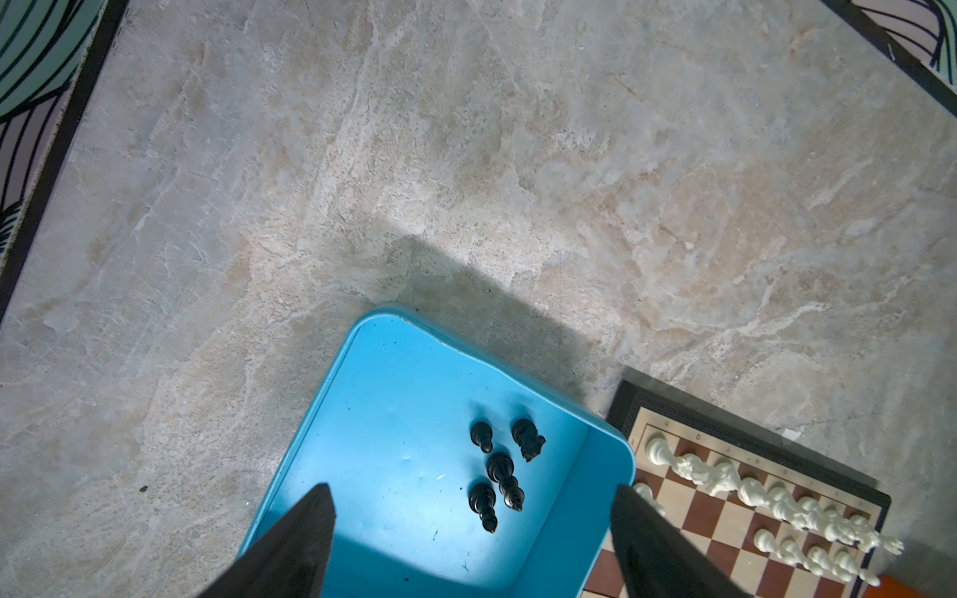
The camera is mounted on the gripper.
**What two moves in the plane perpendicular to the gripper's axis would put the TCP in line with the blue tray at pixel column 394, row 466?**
left by 5.1 centimetres, then down by 10.8 centimetres

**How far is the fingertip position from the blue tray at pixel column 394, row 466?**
roughly 15.7 centimetres

